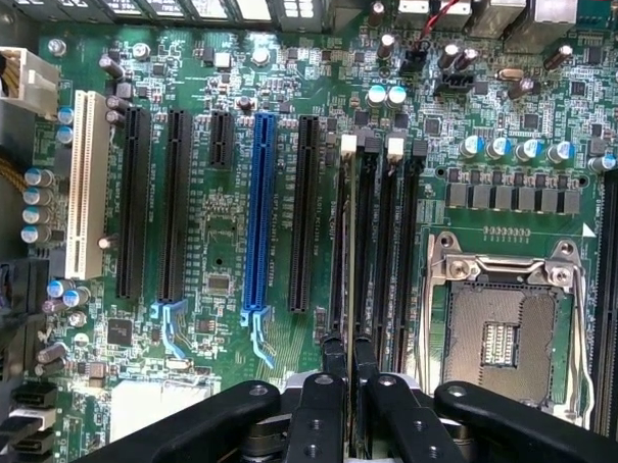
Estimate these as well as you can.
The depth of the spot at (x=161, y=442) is 7.9 centimeters.
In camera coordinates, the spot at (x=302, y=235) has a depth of 18.7 centimeters.
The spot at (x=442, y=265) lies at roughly 18.6 centimeters from the camera.
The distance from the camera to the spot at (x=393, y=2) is 18.4 centimeters.
